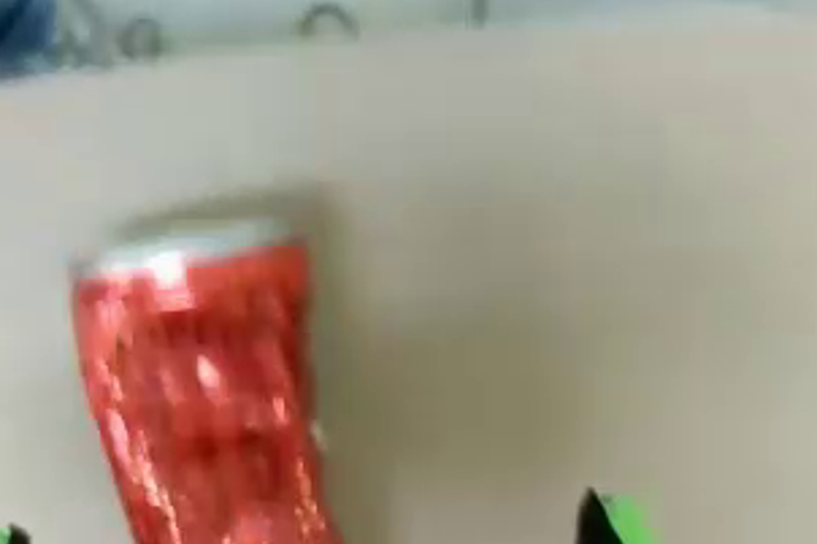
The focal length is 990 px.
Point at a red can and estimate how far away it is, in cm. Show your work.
Position in the image: (193, 315)
Edge pixels: (134, 535), (323, 502)
Span in pixels = √((323 − 134)² + (535 − 502)²) = 192 px
Real span ≈ 3.9 cm
Depth = focal length × real span / span in pixels = 990 × 3.9 / 192 = 20.1 cm
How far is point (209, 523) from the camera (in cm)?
19.2
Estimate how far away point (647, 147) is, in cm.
21.9
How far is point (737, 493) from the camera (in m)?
0.229
